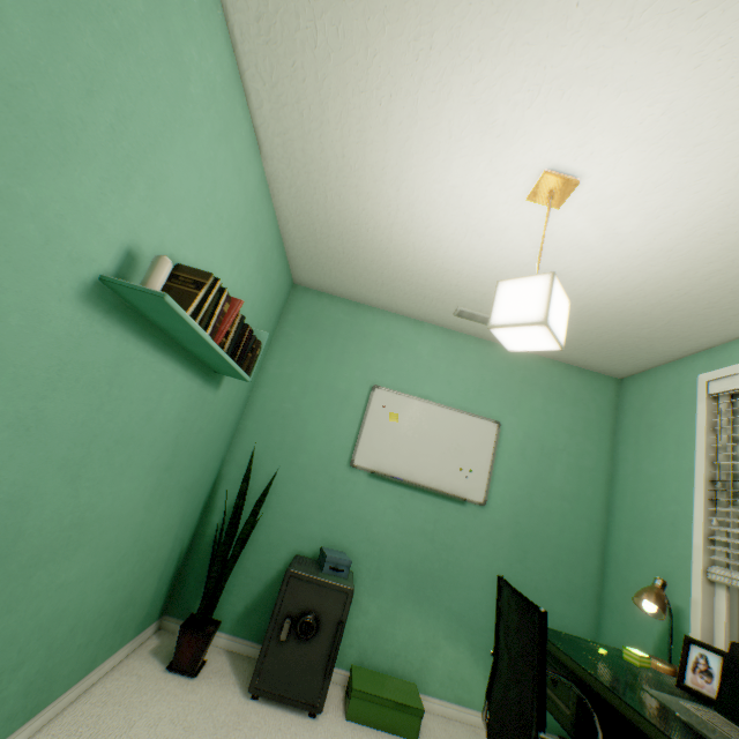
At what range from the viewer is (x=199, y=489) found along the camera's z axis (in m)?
2.27

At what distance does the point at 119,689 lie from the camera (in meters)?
1.70

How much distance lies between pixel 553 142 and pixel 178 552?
2.80 m

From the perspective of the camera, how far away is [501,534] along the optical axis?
258 cm

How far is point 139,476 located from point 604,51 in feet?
7.17

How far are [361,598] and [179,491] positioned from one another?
4.44 ft

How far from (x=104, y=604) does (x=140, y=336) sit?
3.95 feet

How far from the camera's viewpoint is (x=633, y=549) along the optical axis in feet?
7.72

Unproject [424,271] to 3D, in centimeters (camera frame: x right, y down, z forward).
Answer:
(34, -61, 232)

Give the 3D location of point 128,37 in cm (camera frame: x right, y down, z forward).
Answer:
(-60, -83, 92)

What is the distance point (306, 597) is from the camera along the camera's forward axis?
2.02 meters

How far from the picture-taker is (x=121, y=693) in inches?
66.1

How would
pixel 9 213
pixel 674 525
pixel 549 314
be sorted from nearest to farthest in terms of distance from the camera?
1. pixel 9 213
2. pixel 549 314
3. pixel 674 525

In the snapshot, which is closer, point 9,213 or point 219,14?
point 9,213

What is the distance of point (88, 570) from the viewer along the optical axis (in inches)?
55.2

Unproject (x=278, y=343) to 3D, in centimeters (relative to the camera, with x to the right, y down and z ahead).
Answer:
(-70, -20, 285)

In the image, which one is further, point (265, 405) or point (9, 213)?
point (265, 405)

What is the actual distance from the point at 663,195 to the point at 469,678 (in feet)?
9.22

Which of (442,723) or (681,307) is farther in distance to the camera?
(442,723)

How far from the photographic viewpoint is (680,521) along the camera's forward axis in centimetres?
209

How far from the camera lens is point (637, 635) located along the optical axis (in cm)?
214

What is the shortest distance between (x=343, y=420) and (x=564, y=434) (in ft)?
5.49

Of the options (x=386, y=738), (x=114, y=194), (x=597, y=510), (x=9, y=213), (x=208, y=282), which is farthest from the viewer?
(x=597, y=510)
